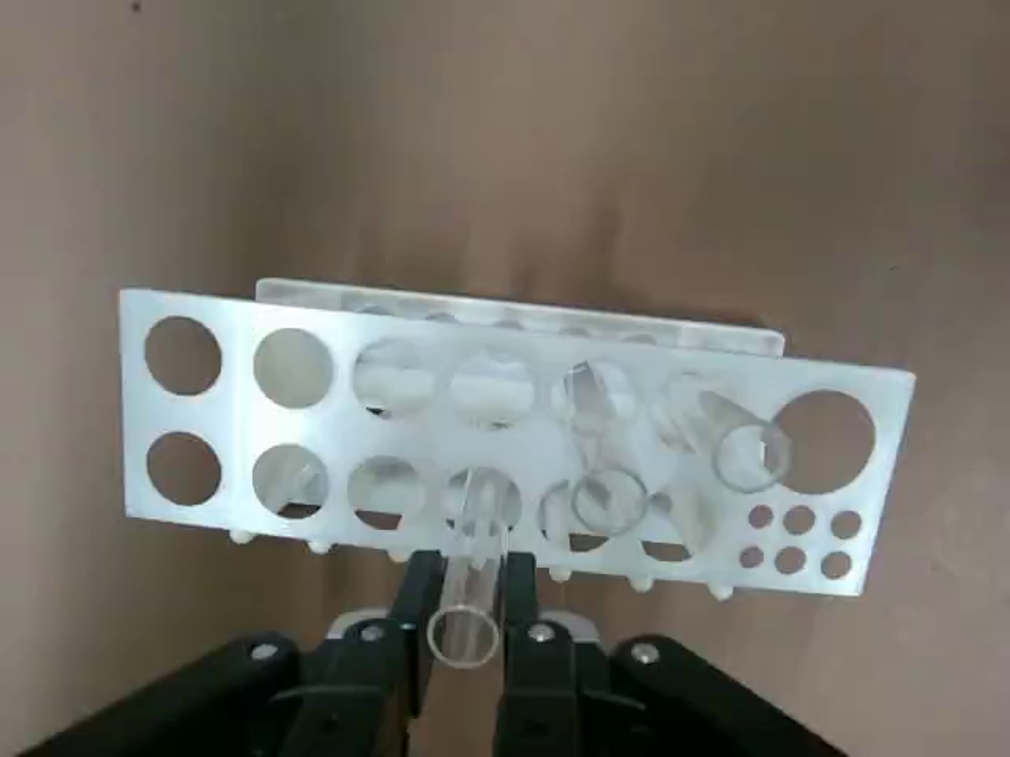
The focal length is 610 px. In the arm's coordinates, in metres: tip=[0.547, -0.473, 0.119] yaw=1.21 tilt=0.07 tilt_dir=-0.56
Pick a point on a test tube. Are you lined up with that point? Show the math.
Test tube: at (464, 637)
Spot straight below the gripper: (475, 585)
Gap right in the picture ≈ 0.000 m
Gap up in the picture ≈ 0.002 m
Picture right, in the arm's axes = (cos(yaw), sin(yaw)) = (cos(1.21), sin(1.21)) = (0.353, 0.936)
Picture up, in the arm's axes = (-sin(yaw), cos(yaw)) = (-0.936, 0.353)
Move = gap right · picture right + gap up · picture up = 0.000 · (0.353, 0.936) + 0.002 · (-0.936, 0.353) = (-0.002, 0.001) m
New position = tip + move = (0.547, -0.473) + (-0.002, 0.001) = (0.545, -0.472) m
Distance to move = √((-0.002)² + 0.001²) = 0.002 m
Lined up (within 0.02 m)? 0.002 < 0.02, so yes
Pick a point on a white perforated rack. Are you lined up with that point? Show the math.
White perforated rack: at (387, 387)
Spot straight below the gripper: (475, 585)
Gap right in the picture ≈ -0.027 m
Gap up in the picture ≈ 0.045 m
Picture right, in the arm's axes = (cos(yaw), sin(yaw)) = (cos(1.21), sin(1.21)) = (0.353, 0.936)
Picture up, in the arm's axes = (-sin(yaw), cos(yaw)) = (-0.936, 0.353)
Move = gap right · picture right + gap up · picture up = -0.027 · (0.353, 0.936) + 0.045 · (-0.936, 0.353) = (-0.052, -0.009) m
New position = tip + move = (0.547, -0.473) + (-0.052, -0.009) = (0.495, -0.482) m
Distance to move = √((-0.052)² + (-0.009)²) = 0.053 m
Lined up (within 0.02 m)? 0.053 ≥ 0.02, so no
